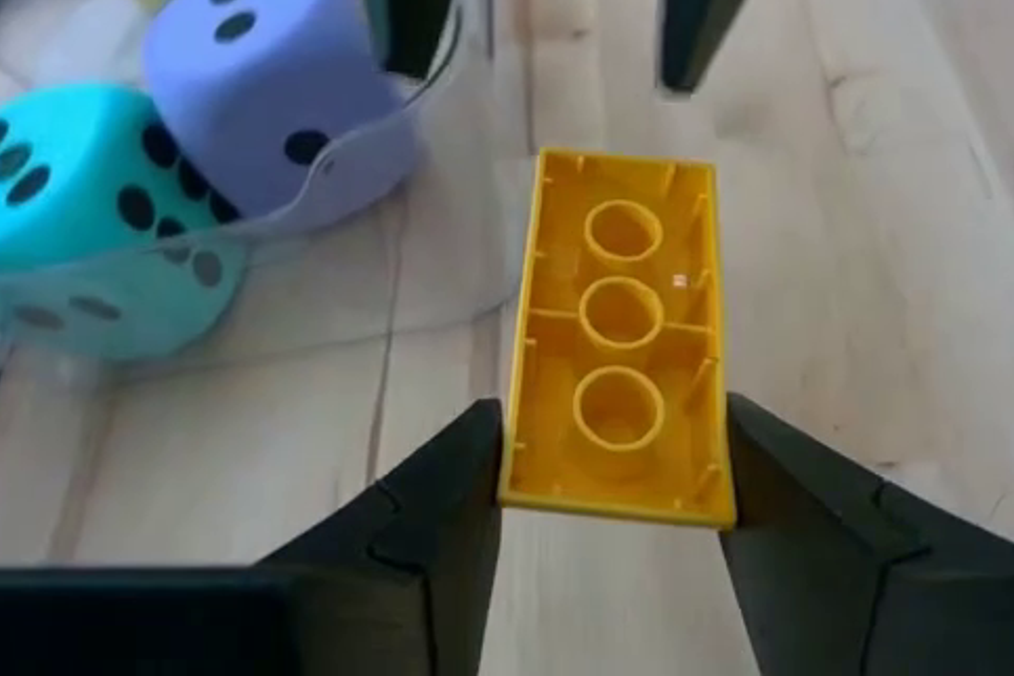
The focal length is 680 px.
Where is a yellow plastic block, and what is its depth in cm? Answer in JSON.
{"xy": [616, 416], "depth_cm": 10.1}
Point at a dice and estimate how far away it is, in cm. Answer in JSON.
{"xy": [61, 185], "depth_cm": 22.1}
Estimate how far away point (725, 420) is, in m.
0.096
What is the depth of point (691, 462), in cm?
9.6
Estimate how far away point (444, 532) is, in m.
0.066
